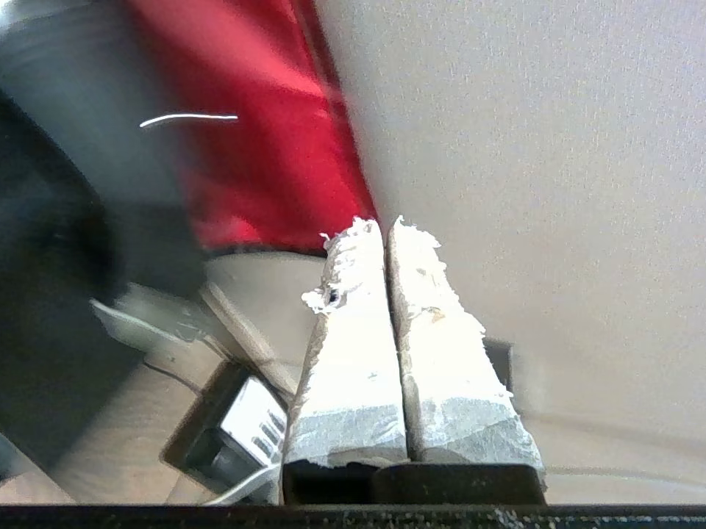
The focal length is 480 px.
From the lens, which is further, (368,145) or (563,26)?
(368,145)

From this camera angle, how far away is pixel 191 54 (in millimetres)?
261

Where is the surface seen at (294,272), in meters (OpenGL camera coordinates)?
(-0.056, -0.008, -0.456)

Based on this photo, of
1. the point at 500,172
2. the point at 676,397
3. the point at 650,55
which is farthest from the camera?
the point at 676,397

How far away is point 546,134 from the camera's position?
245 millimetres

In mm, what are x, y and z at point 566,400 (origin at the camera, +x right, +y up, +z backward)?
(187, -119, -418)

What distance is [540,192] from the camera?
27.2cm

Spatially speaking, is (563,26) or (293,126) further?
(293,126)

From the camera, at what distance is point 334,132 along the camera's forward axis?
11.45 inches

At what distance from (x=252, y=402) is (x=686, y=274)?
55.6 centimetres

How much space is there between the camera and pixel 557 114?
9.23 inches

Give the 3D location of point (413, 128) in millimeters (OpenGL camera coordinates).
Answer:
(35, 79, -278)

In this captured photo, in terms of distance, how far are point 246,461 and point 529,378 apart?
424mm

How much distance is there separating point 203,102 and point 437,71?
0.455 feet

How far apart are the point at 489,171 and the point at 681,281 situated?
0.416 feet

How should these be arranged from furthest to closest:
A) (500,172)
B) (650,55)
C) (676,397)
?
(676,397) → (500,172) → (650,55)

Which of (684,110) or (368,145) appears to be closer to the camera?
(684,110)

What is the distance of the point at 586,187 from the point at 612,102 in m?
0.050

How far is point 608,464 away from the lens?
0.473m

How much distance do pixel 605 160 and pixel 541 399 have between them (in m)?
0.266

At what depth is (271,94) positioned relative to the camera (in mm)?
271

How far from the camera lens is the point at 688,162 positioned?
0.224m

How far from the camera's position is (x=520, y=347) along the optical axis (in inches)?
15.24
